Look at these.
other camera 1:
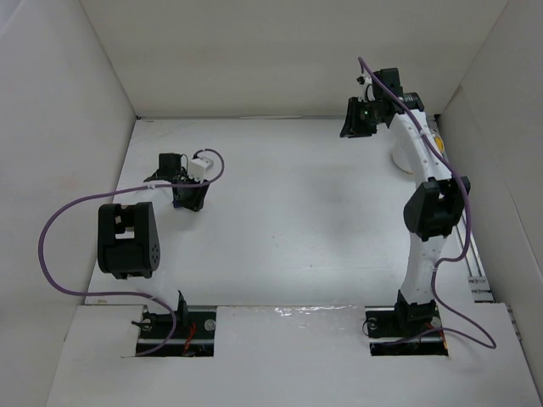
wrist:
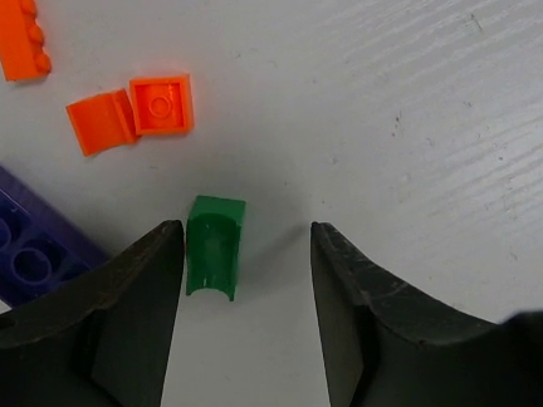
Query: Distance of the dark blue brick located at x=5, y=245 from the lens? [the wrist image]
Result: Around 15.0 cm
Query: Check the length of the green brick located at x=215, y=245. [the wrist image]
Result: Around 2.8 cm
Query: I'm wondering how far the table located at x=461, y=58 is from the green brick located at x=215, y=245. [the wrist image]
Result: Around 9.1 cm
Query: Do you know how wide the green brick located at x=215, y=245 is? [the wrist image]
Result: Around 1.6 cm
